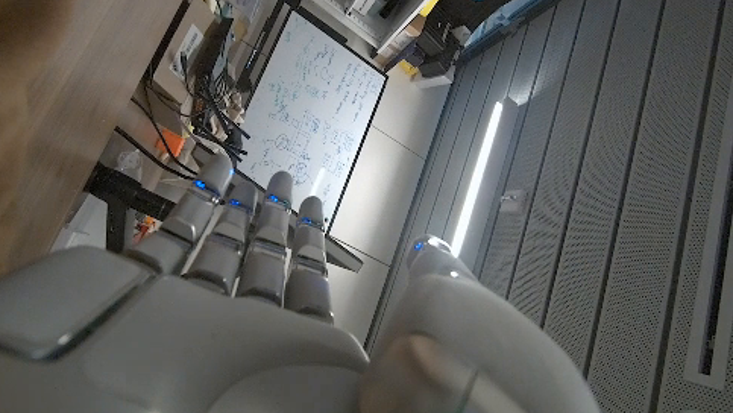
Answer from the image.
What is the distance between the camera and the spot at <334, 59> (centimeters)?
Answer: 221.2 centimeters
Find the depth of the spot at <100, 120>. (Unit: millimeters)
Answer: 386 millimeters
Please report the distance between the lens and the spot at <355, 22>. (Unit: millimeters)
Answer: 2367 millimeters
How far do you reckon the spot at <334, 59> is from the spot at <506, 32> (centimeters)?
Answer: 131.0 centimeters
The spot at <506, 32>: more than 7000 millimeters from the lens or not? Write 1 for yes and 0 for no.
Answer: 0
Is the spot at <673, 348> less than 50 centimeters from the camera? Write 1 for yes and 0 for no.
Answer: 0
